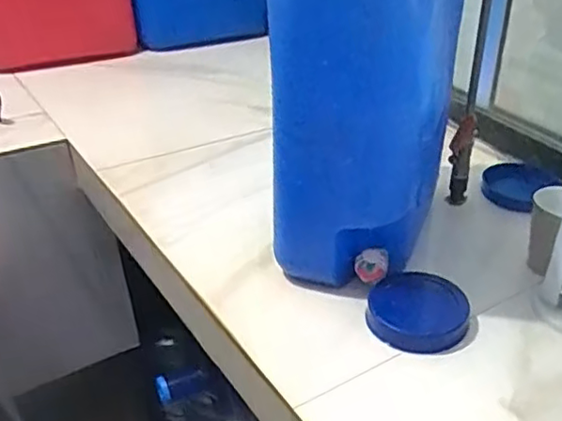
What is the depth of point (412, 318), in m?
0.724
